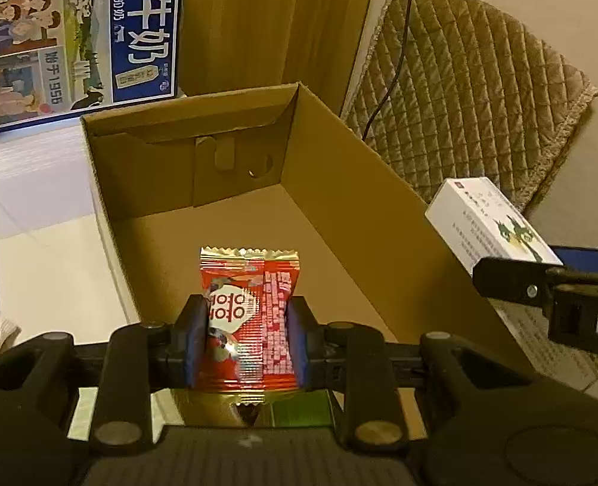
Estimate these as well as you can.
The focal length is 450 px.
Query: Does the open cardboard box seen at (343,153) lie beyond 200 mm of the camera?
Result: yes
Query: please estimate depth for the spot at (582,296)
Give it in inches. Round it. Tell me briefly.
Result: The spot at (582,296) sits 5 in from the camera.
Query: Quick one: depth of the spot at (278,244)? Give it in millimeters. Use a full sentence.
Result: The spot at (278,244) appears at a camera distance of 448 mm.
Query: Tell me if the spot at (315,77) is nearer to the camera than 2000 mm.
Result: yes
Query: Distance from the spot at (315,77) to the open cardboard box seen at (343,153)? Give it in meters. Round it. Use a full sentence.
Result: The estimated distance from the spot at (315,77) to the open cardboard box seen at (343,153) is 0.58 m.
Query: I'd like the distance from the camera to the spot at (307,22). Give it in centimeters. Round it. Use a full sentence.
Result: In this image, the depth of the spot at (307,22) is roughly 78 cm.
